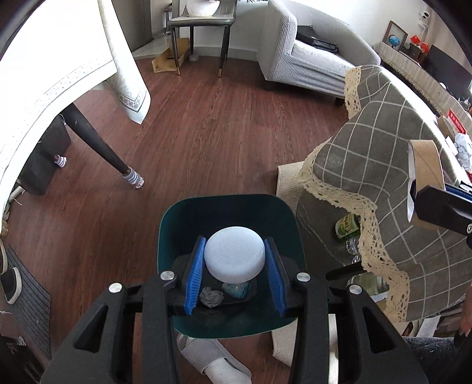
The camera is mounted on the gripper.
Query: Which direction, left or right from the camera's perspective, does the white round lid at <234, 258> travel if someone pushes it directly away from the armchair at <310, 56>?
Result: left
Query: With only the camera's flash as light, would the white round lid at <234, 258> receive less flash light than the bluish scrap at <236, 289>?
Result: no
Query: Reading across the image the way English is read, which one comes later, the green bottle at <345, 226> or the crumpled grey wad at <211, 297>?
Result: the green bottle
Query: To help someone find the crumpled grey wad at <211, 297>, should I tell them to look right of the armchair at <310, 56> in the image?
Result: no
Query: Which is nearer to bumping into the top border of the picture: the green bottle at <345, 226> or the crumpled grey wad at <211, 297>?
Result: the green bottle
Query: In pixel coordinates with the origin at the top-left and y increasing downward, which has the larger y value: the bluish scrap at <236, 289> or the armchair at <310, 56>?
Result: the bluish scrap
